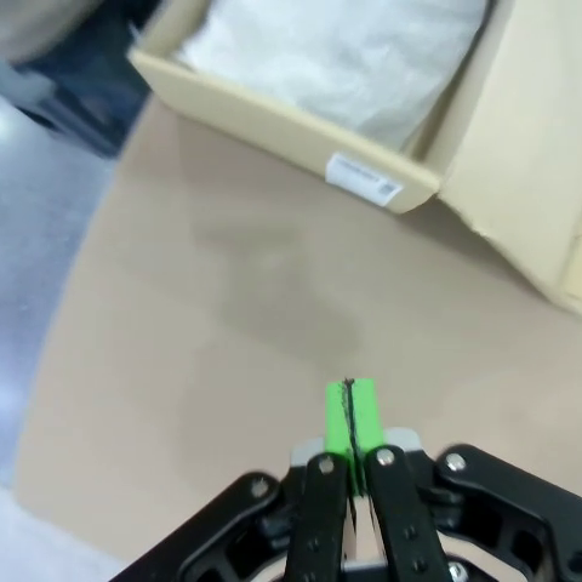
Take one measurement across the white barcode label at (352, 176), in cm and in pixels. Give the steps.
Physical span ≈ 5.1 cm
Edges: (327, 164), (393, 197)
Span in pixels = √((393 - 327)² + (197 - 164)²) = 74 px
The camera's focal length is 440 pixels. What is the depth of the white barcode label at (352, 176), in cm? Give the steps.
Depth = focal length · physical span / span in pixels = 440 · 5.1 / 74 = 30.3 cm
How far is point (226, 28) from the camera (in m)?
0.263
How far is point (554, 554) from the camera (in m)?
0.067
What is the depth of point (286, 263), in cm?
36.6
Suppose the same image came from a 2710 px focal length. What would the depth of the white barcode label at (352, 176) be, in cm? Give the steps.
Depth = focal length · physical span / span in pixels = 2710 · 5.1 / 74 = 186.8 cm
